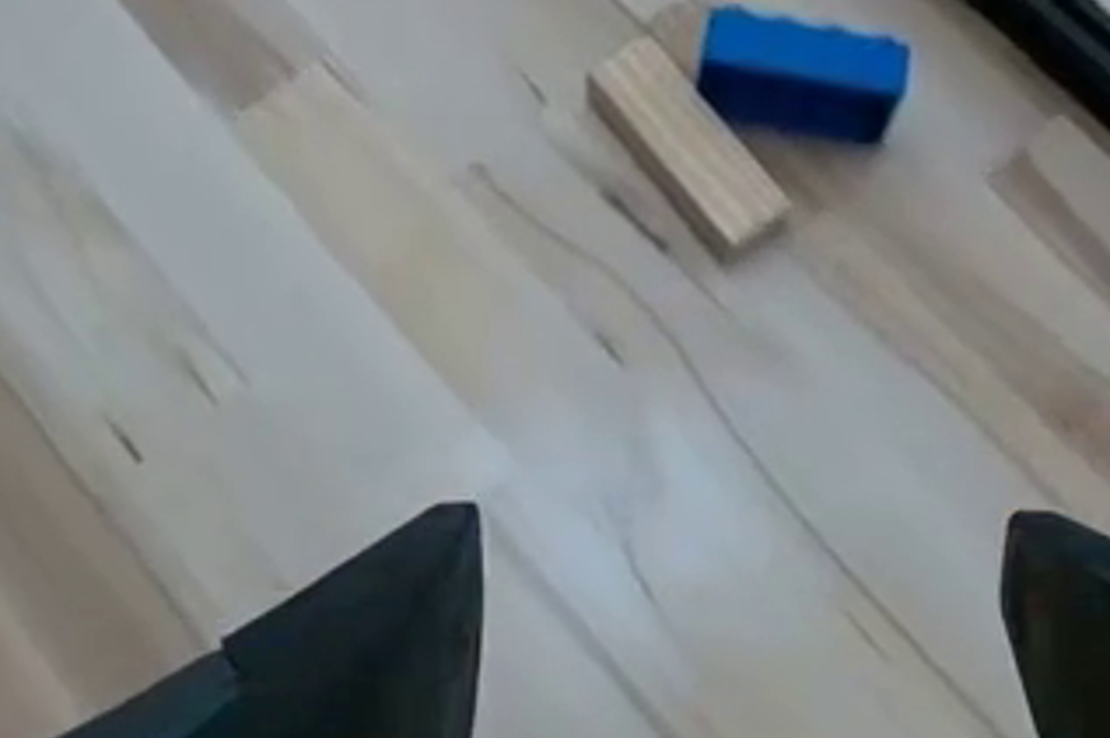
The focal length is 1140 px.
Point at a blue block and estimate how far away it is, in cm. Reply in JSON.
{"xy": [814, 78], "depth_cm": 34.8}
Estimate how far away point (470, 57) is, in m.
0.379
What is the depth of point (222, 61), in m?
0.372
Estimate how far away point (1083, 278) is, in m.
0.364
